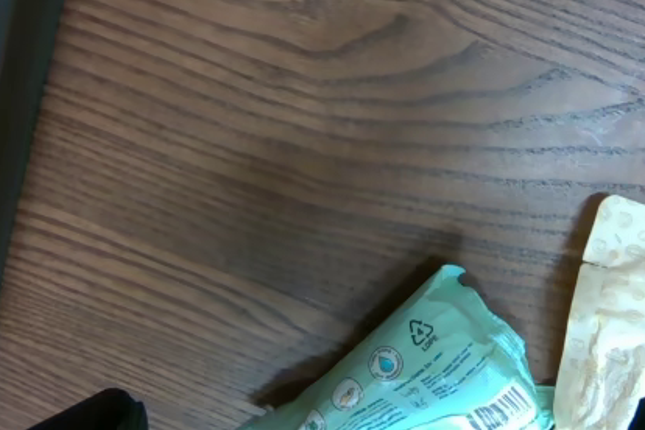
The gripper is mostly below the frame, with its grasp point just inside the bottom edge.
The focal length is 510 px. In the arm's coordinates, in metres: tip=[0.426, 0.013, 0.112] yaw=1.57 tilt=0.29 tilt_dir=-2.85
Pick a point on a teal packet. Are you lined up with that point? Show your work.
Teal packet: at (394, 412)
Going straight down, the gripper lands at: (403, 271)
Gap right in the picture: about -0.002 m
Gap up in the picture: about -0.050 m
Picture right, in the arm's axes = (cos(yaw), sin(yaw)) = (cos(1.57), sin(1.57)) = (0.001, 1.000)
Picture up, in the arm's axes = (-sin(yaw), cos(yaw)) = (-1.000, 0.001)
Move = gap right * picture right + gap up * picture up = -0.002 * (0.001, 1.000) + (-0.050) * (-1.000, 0.001) = (0.050, -0.002) m
New position = tip + move = (0.426, 0.013) + (0.050, -0.002) = (0.476, 0.011) m
Length of the move = sqrt(0.050^2 + (-0.002)^2) = 0.050 m
Lined up (within 0.02 m)? 0.050 >= 0.02, so no
